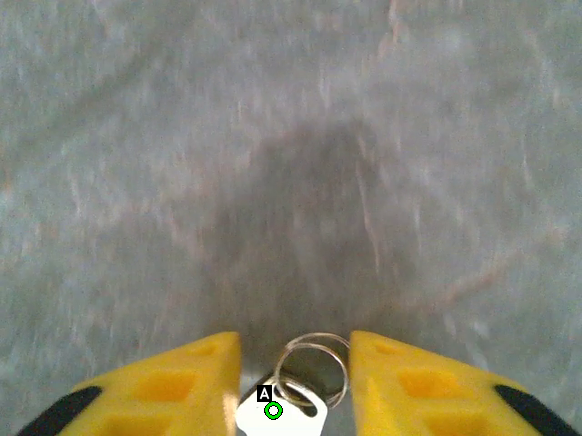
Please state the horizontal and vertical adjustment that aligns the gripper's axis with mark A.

left: 0.006 m, then down: 0.020 m

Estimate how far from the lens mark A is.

0.099 m

